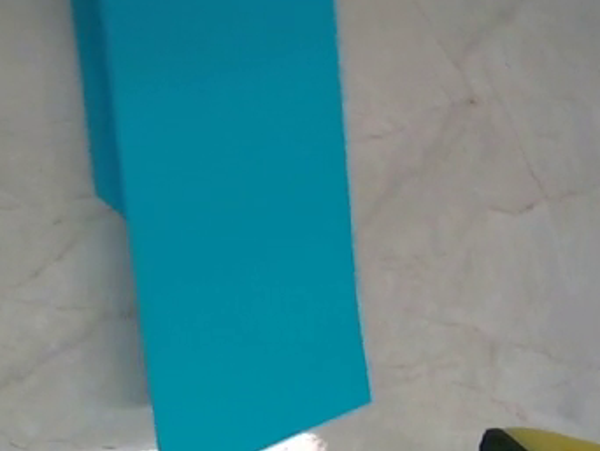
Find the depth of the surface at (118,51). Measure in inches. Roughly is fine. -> Approximately 8 inches.
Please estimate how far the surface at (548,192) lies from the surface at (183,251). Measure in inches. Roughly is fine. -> I get 7 inches.
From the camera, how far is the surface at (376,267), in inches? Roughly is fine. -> I'd estimate 11 inches.
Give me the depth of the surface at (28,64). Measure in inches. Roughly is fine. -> The camera is 8 inches from the surface at (28,64).
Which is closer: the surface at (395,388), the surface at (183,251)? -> The surface at (183,251), I think.
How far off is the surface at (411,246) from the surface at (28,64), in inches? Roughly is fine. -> Approximately 6 inches.
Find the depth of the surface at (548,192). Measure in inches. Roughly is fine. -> Roughly 12 inches.
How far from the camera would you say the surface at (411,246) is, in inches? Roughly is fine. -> The camera is 11 inches from the surface at (411,246).
